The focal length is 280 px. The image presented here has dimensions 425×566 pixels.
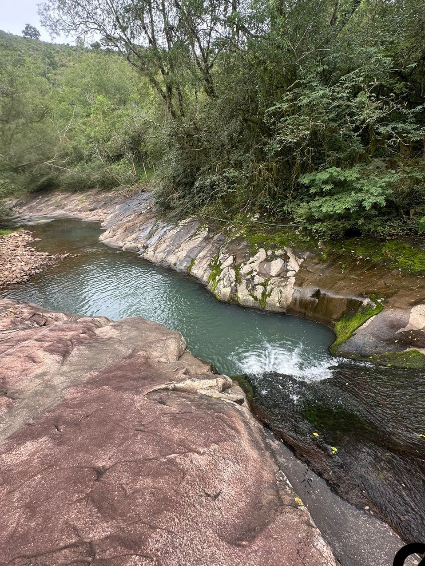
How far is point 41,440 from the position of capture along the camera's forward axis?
291cm

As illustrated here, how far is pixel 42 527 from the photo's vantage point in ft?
6.99

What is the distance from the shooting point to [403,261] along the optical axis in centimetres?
628

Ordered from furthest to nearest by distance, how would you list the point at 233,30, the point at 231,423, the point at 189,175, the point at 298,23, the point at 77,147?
the point at 77,147
the point at 189,175
the point at 233,30
the point at 298,23
the point at 231,423

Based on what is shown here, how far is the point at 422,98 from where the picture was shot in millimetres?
7870

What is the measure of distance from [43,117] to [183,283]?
83.9 feet

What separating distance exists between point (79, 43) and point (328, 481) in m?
21.4

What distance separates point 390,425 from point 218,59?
39.4ft

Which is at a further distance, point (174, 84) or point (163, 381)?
point (174, 84)

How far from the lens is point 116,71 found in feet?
94.4

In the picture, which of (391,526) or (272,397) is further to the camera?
(272,397)

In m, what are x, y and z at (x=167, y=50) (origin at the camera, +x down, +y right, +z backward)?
(-11.12, -2.17, -12.63)

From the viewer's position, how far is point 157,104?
15403mm

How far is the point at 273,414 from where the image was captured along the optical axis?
4.37 m

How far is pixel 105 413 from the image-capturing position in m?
3.32

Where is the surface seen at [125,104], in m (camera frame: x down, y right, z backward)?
(-17.93, -8.79, -26.72)

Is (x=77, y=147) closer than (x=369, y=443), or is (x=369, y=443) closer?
(x=369, y=443)

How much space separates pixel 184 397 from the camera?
380cm

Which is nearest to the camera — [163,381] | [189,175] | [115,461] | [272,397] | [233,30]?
[115,461]

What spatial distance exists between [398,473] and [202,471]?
2.30 meters

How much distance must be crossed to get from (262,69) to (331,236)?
5603 mm

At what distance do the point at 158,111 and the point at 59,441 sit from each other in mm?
16963

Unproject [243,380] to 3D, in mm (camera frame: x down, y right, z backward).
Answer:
(1796, 575, -5266)
